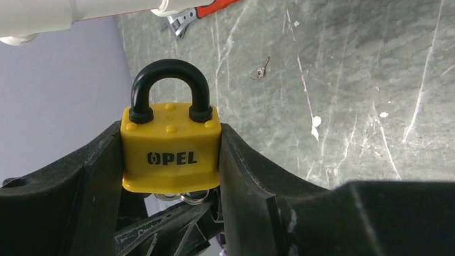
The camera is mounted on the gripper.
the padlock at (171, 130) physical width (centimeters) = 4.3
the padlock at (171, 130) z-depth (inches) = 4.9
